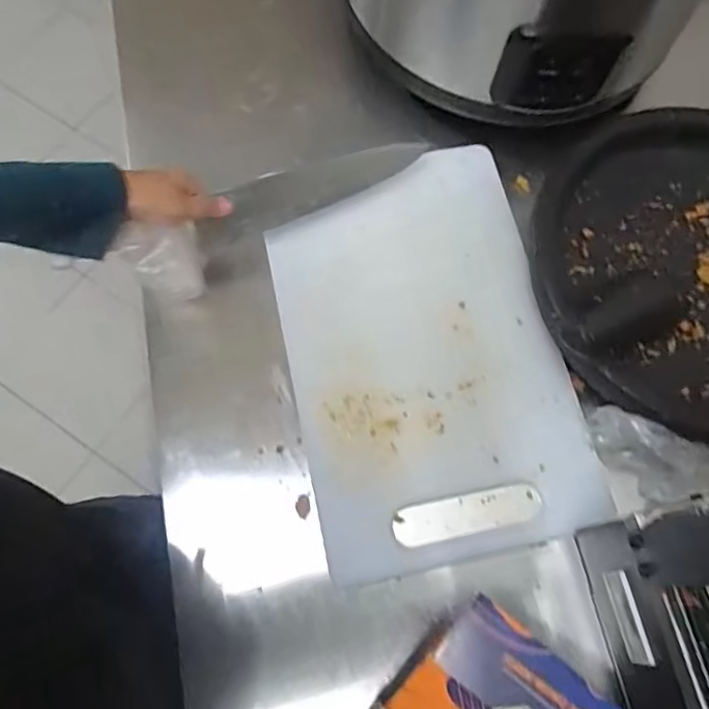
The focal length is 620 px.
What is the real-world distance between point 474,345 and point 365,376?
10.6 cm

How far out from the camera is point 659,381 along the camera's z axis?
0.533 meters

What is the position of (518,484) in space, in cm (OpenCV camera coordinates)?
(14.3, 11.3, 53.5)

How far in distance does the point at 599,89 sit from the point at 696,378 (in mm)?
288

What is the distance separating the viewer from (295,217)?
1.887 feet

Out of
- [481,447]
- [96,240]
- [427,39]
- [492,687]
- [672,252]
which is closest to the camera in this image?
[492,687]

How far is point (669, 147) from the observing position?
2.018 feet

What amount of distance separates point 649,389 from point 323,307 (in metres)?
0.291

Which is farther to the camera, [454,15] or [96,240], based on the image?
[454,15]

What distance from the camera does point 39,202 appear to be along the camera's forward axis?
454 millimetres

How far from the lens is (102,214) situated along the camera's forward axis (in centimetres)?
48.3

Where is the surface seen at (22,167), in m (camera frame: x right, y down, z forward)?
(-0.239, -0.135, 0.444)

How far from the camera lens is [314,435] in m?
0.540

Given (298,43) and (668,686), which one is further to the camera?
(298,43)

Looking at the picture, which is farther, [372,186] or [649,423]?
[372,186]

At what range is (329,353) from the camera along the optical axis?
55.9 centimetres

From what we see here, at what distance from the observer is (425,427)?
0.543 metres

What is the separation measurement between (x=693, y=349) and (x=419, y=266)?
258 mm

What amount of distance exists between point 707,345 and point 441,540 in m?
0.298

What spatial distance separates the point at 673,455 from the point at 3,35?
1.980 m

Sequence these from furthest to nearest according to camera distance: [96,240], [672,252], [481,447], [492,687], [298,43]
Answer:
[298,43] > [672,252] > [481,447] > [96,240] > [492,687]

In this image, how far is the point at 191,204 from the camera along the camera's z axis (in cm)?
53.1

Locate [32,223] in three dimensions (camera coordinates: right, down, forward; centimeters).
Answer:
(-23.9, -9.7, 45.7)
